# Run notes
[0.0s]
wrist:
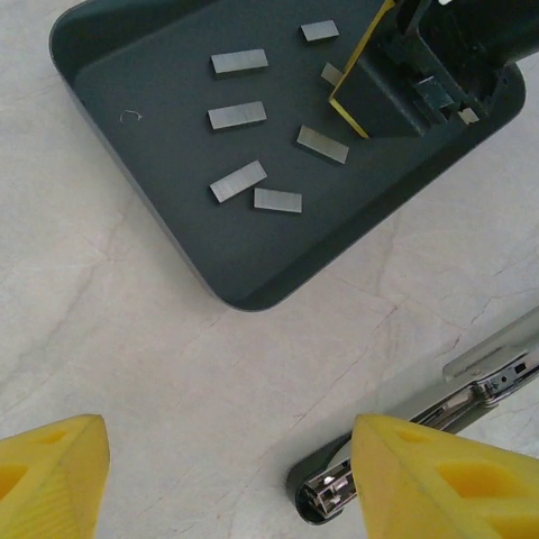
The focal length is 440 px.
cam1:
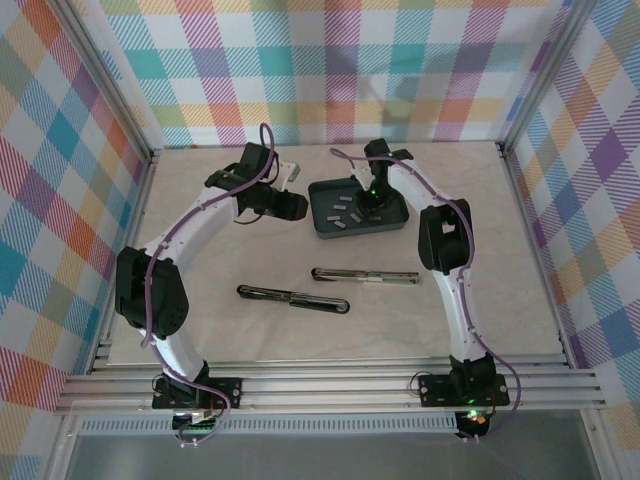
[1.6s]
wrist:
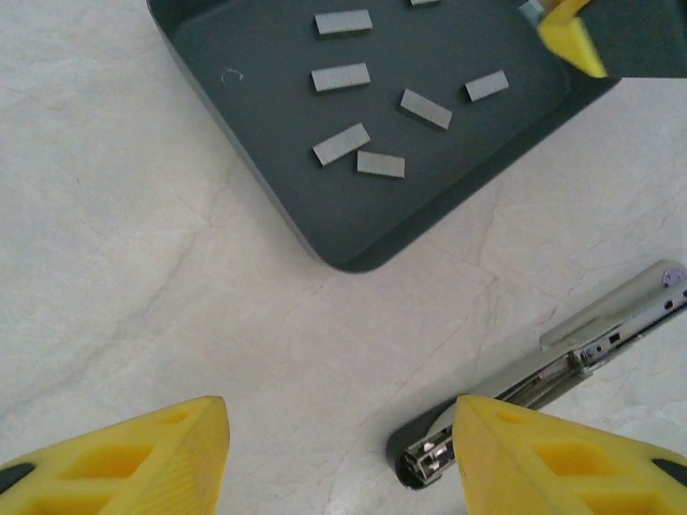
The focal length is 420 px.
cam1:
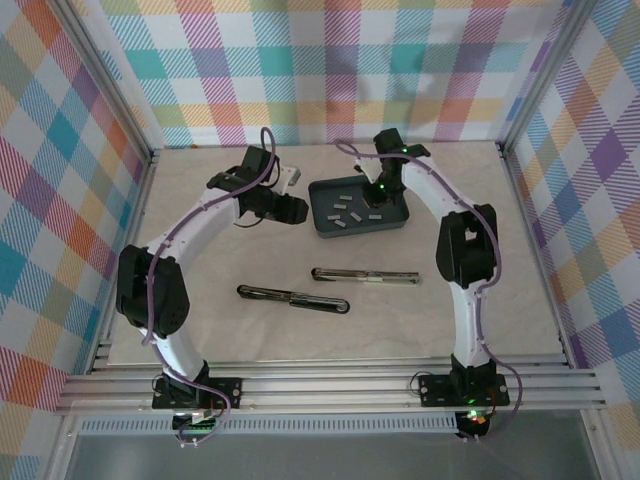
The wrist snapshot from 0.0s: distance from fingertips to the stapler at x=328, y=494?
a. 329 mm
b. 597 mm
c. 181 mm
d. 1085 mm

c

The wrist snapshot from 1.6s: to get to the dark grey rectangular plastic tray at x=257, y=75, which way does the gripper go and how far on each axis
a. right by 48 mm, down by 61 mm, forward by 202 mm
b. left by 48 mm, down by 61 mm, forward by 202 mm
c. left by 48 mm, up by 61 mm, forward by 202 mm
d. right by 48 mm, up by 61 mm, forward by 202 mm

c

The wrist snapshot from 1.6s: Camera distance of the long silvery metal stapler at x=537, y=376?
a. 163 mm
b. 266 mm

b

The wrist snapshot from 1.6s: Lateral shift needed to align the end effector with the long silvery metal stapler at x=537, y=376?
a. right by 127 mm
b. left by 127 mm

a

